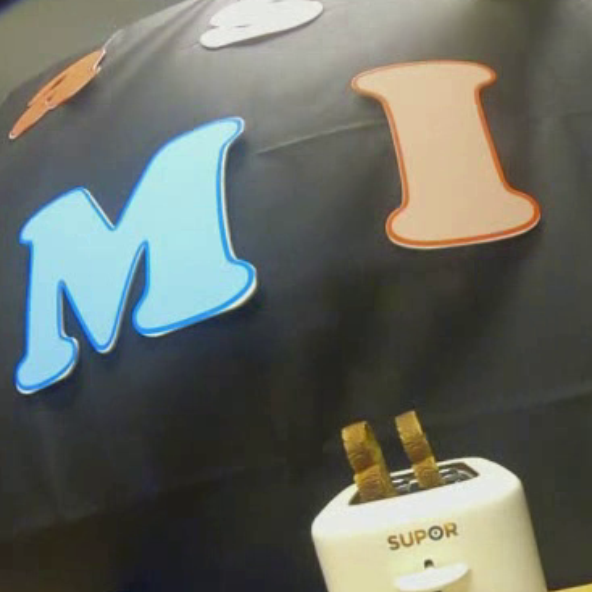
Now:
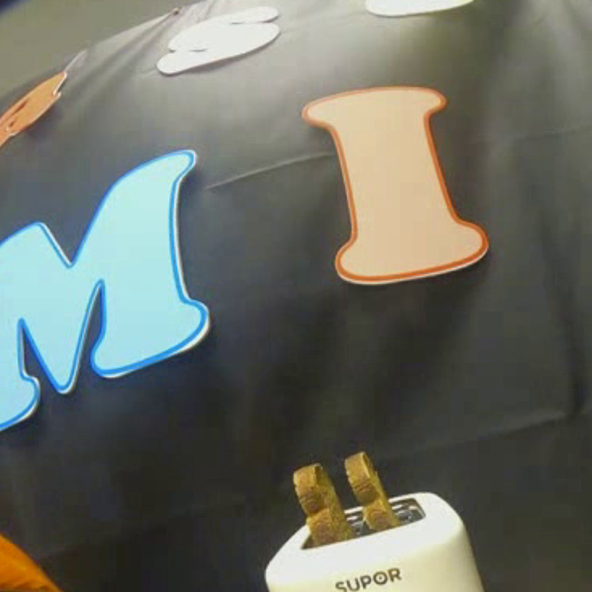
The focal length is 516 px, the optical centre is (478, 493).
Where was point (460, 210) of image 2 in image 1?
[512, 180]
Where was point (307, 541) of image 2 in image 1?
[355, 497]
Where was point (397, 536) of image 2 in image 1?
[451, 492]
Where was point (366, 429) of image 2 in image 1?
[414, 395]
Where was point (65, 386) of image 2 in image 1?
[105, 345]
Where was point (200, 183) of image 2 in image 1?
[248, 148]
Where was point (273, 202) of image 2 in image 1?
[321, 168]
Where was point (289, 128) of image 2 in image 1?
[337, 98]
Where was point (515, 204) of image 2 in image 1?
[565, 177]
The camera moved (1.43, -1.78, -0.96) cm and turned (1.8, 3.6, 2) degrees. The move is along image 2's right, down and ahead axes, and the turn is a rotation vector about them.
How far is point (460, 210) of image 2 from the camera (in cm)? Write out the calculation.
In image 1: (512, 180)
Lens distortion: too large to triangulate
Estimated depth ≈ 47.1 cm
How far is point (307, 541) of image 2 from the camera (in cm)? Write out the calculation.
In image 1: (355, 497)
Lens distortion: too large to triangulate
Estimated depth ≈ 33.9 cm
